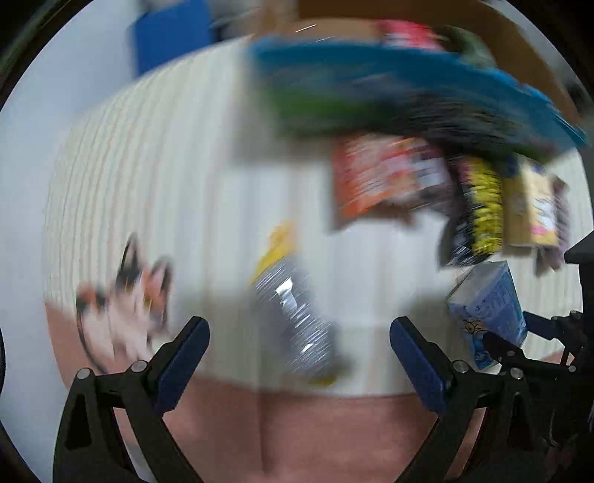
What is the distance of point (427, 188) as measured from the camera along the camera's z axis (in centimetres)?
15.4

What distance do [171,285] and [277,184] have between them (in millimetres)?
136

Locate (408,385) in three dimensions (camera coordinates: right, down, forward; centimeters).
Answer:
(9.6, 11.6, 15.8)

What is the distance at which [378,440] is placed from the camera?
16.1 cm

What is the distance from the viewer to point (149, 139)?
207mm

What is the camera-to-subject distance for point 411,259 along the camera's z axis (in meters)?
0.16

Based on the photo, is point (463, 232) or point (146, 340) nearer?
point (463, 232)

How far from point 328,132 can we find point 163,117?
7.98 inches

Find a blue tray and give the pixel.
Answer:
[408, 74]

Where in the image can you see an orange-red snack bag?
[386, 175]

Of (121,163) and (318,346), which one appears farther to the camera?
(121,163)

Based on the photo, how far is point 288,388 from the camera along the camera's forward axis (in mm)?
173

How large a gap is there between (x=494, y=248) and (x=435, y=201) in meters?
0.07

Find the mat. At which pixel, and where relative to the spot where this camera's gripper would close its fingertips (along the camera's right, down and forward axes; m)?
(186,186), offset (-0.107, -0.099, 0.064)

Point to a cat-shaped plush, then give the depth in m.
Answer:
[126, 297], 0.203 m

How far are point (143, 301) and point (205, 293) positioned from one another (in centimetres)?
8.4

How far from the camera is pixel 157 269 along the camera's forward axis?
196 mm

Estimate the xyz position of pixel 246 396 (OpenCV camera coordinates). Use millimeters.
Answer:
(-48, 134, 179)

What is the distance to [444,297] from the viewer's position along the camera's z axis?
0.16 meters

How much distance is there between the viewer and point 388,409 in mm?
161
